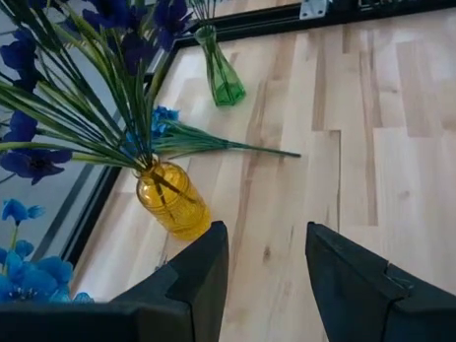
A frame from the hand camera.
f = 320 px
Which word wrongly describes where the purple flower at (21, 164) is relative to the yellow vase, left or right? right
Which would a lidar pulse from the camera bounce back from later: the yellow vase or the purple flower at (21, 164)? the yellow vase
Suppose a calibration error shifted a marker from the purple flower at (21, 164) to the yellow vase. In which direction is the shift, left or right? right
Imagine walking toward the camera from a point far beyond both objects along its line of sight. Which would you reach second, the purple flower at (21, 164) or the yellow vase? the purple flower
